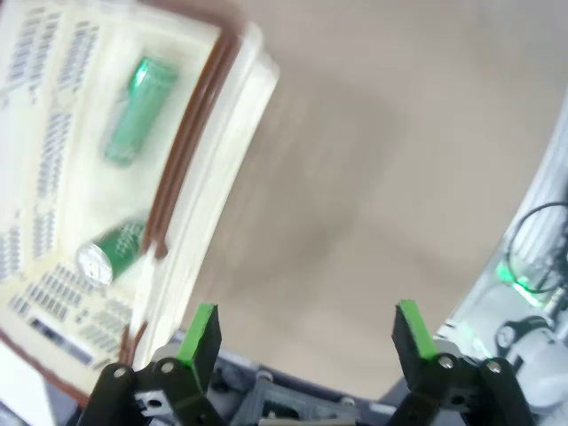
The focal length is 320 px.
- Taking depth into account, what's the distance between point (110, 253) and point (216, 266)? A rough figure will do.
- 16 centimetres
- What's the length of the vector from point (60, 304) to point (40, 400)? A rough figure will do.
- 64 centimetres
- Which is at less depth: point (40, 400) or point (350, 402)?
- point (40, 400)
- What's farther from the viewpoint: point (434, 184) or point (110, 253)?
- point (434, 184)
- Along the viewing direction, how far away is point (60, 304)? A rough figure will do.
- 37 centimetres
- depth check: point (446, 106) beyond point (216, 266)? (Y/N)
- N
